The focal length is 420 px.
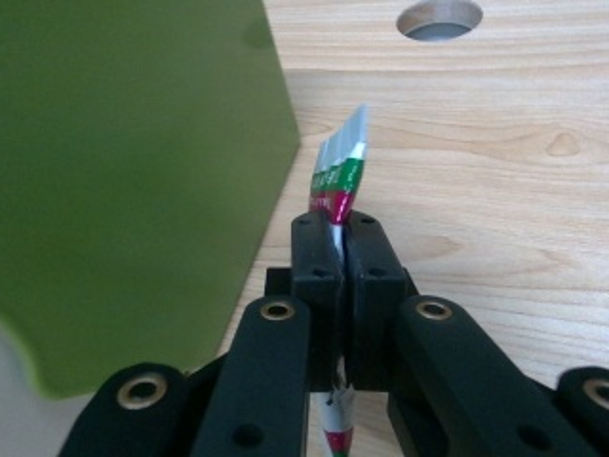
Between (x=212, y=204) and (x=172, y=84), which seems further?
(x=212, y=204)

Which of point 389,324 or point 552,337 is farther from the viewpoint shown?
point 552,337

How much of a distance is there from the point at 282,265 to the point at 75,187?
3.85 inches

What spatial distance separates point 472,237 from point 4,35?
0.511 ft

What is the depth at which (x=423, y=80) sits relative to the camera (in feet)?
0.739

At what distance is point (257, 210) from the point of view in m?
0.174

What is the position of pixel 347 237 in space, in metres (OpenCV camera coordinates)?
(0.010, 0.002, 0.096)

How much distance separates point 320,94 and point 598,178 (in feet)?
0.461

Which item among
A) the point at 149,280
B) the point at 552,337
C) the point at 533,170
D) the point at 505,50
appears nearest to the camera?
the point at 149,280

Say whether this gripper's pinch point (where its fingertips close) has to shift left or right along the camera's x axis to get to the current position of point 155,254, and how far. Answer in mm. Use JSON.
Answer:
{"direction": "left", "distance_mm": 47}

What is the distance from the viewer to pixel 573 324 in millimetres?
138

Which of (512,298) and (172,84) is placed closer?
(172,84)

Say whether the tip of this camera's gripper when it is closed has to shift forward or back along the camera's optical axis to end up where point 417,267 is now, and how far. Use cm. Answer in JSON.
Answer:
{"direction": "forward", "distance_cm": 4.9}

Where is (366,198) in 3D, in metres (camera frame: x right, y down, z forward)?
(0.027, -0.013, 0.186)

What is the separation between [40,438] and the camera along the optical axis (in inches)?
3.65

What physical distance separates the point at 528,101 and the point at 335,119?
9.3 cm

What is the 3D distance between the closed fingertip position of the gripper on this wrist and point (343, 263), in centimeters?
2.2

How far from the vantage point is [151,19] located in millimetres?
104

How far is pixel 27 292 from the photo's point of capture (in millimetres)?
80

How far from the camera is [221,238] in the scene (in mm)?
148

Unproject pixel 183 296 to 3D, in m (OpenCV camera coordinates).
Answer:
(-0.038, 0.021, 0.130)

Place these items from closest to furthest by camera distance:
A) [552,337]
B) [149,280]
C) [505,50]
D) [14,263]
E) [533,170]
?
[14,263], [149,280], [552,337], [533,170], [505,50]

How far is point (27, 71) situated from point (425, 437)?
9.5cm

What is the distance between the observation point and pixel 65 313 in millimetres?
89

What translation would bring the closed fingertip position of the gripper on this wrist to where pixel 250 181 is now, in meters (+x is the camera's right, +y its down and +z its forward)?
(-0.027, -0.025, 0.052)

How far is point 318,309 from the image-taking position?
3.15 inches

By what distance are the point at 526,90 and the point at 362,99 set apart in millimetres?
80
